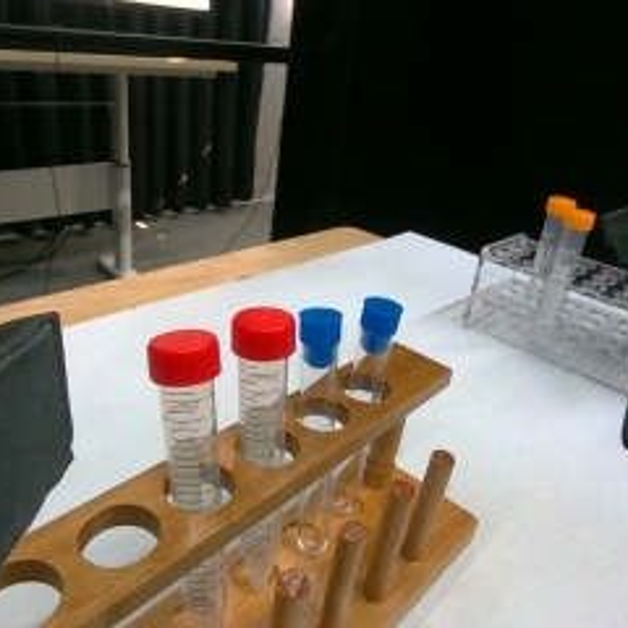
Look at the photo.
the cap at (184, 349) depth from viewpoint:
16.1 centimetres
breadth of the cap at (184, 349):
2.0 centimetres
